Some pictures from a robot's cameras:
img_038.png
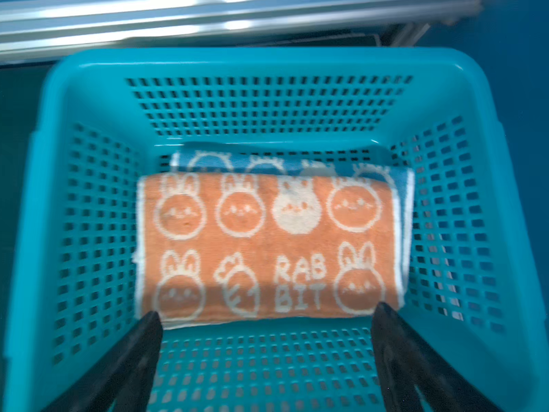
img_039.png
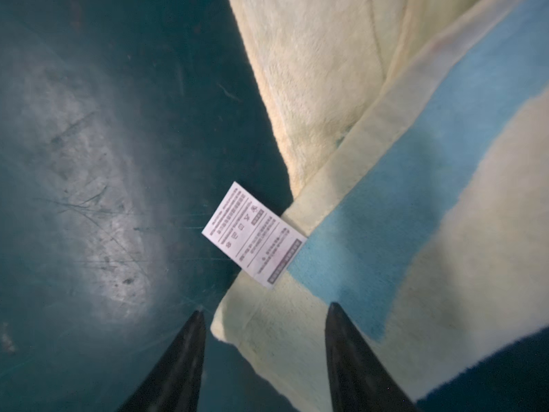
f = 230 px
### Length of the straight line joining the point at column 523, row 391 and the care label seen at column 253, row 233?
Approximately 21.3 centimetres

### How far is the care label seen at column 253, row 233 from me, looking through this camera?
Approximately 11.6 centimetres

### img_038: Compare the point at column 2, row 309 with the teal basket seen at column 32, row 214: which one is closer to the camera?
The teal basket seen at column 32, row 214

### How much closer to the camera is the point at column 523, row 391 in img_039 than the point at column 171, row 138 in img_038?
7.0 centimetres

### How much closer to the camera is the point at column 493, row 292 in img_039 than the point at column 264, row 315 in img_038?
10.6 centimetres

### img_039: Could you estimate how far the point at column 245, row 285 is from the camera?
Approximately 12.1 centimetres

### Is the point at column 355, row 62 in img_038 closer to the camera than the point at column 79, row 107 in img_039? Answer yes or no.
No

